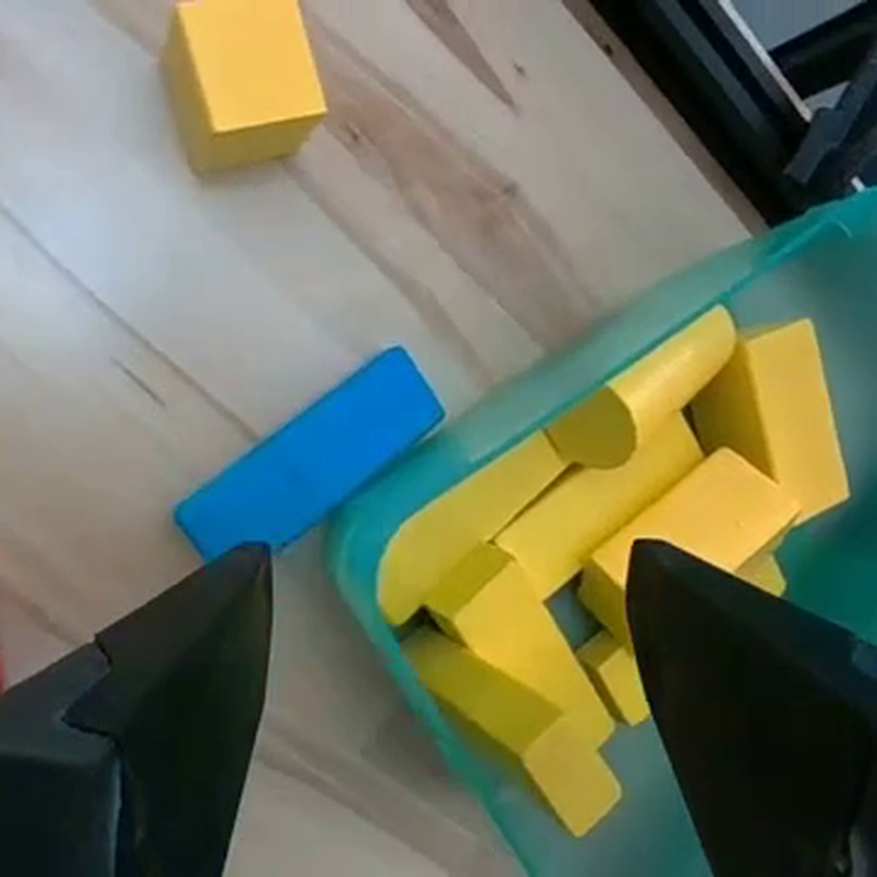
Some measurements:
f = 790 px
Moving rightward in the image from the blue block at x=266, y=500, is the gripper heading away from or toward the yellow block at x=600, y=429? toward
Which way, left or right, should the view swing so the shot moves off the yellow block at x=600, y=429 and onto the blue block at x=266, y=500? left
